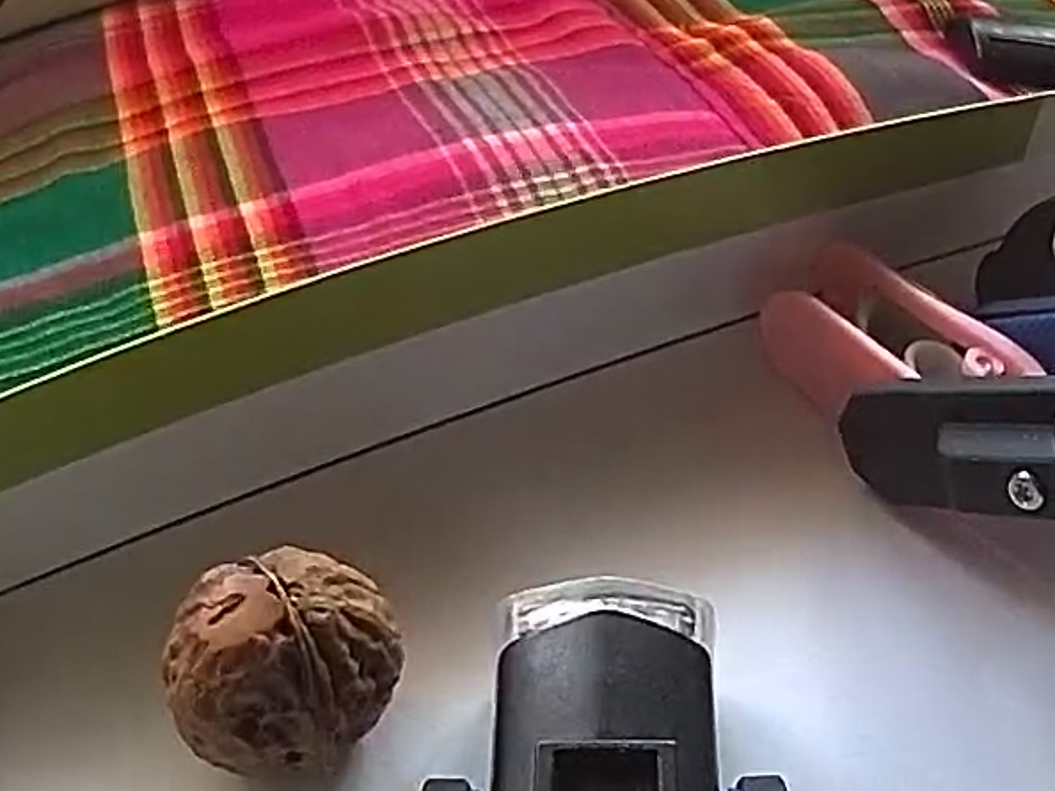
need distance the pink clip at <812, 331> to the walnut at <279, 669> approximately 9.6 centimetres
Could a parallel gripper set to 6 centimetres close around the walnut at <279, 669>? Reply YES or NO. YES
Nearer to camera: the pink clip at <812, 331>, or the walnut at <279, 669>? the walnut
